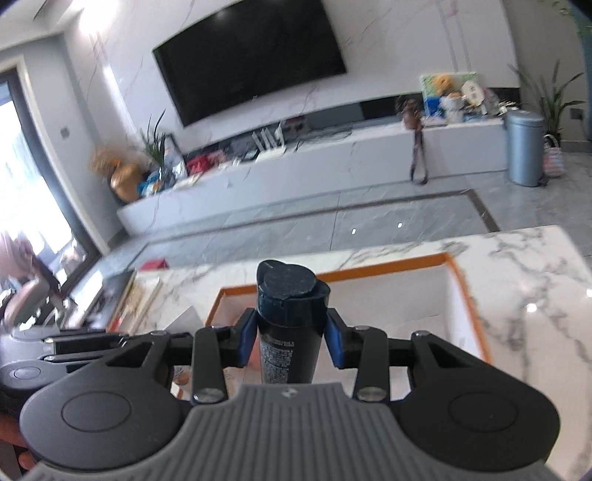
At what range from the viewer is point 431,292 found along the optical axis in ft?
0.996

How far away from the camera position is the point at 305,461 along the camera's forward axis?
38 millimetres

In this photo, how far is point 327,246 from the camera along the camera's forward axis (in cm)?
124.8

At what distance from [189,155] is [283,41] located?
1142mm

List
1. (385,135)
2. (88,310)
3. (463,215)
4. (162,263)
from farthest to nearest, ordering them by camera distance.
(385,135) > (463,215) > (162,263) > (88,310)

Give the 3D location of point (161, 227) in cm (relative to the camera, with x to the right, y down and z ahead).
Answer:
(-110.5, -18.7, 219.4)

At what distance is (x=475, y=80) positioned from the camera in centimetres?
117.3

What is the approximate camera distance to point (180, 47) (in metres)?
1.381

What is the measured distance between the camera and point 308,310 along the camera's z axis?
114 millimetres

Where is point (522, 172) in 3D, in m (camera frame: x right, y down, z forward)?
(1.258, -0.418, 1.068)

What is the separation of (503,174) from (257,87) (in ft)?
5.205

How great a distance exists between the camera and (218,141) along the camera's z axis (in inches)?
73.92

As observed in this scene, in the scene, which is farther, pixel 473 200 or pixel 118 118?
pixel 118 118

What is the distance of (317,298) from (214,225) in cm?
181.9

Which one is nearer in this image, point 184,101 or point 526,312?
point 526,312

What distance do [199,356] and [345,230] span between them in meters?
1.270

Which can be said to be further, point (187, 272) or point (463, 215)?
point (463, 215)

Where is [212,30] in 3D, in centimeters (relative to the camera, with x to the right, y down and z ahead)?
(-48.9, -137.1, 128.3)

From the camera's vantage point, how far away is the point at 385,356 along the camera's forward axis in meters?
0.076

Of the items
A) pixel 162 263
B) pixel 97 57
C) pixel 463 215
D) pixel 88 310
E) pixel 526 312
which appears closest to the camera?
pixel 526 312

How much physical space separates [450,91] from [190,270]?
1647 mm

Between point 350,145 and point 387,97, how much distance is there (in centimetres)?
45.1

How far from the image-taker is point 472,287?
0.351 m
